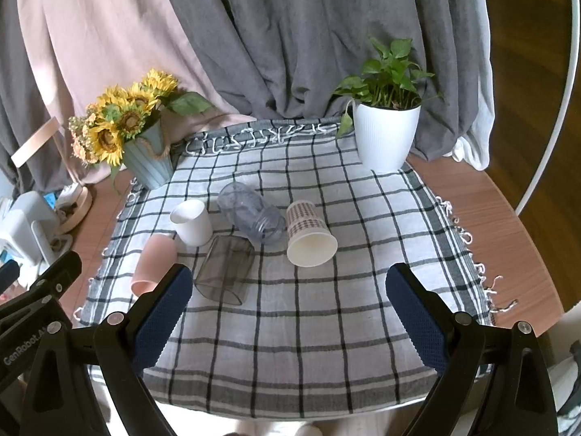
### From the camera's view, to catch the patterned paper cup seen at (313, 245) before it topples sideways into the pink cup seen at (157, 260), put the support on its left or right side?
Left

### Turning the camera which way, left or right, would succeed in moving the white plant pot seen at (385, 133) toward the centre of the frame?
Right

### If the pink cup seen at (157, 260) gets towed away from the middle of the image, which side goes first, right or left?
Left

